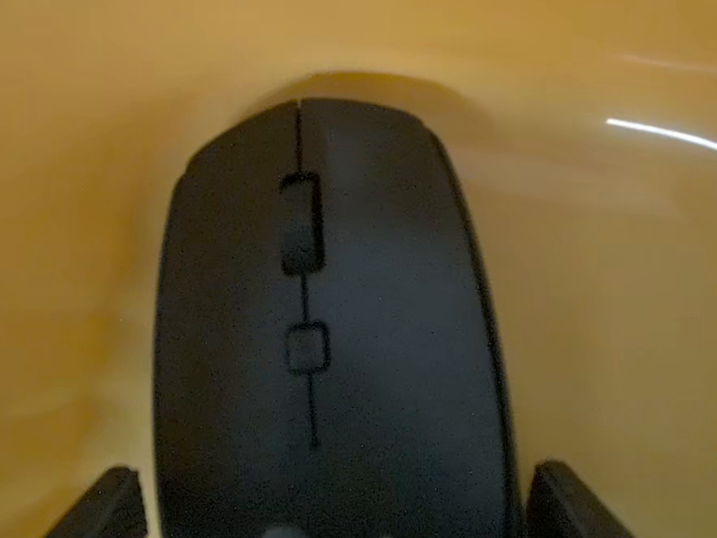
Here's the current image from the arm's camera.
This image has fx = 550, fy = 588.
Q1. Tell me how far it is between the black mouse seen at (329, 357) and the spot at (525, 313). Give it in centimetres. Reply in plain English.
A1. I get 4.3 cm.

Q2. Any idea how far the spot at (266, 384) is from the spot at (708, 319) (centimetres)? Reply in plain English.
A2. Looks like 7.8 cm.

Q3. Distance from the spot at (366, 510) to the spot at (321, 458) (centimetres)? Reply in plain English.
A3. Best guess: 0.9 cm.

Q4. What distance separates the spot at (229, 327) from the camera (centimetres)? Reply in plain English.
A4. The depth is 8.4 cm.

